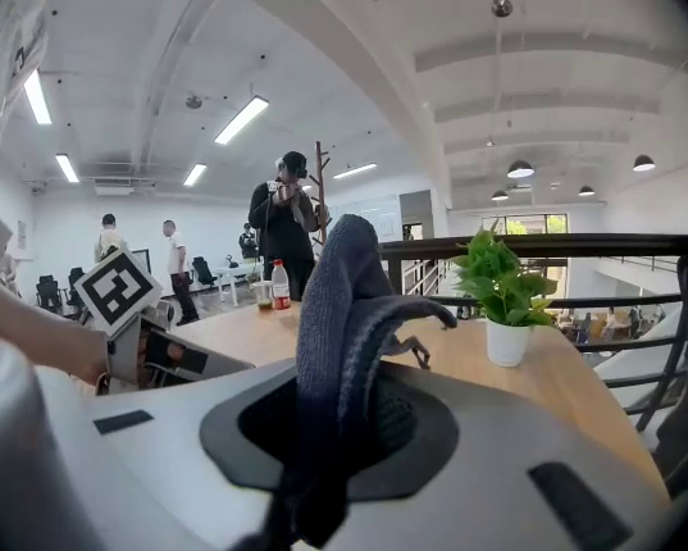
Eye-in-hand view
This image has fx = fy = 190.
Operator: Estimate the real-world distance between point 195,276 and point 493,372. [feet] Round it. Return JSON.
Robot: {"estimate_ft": 18}
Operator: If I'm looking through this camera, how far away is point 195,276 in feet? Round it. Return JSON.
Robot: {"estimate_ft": 14}
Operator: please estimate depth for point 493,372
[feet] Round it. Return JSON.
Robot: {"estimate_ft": 1}
